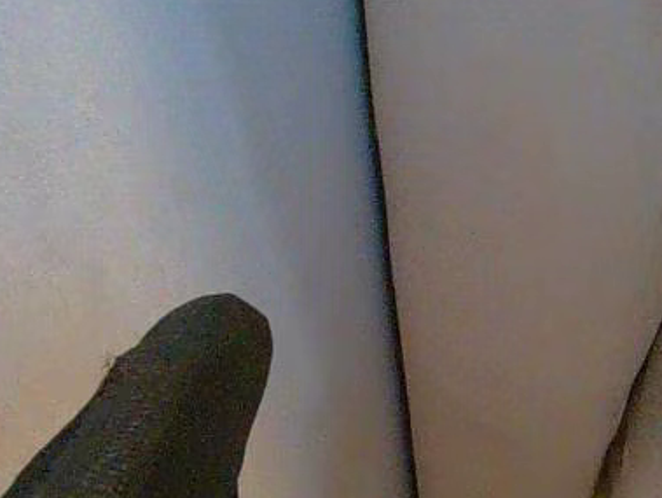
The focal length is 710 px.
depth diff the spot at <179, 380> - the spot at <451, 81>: -223 millimetres.
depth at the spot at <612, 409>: 375 millimetres.
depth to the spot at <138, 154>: 240 millimetres.
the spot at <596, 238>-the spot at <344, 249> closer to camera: The spot at <596, 238>.
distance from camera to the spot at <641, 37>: 252 millimetres.
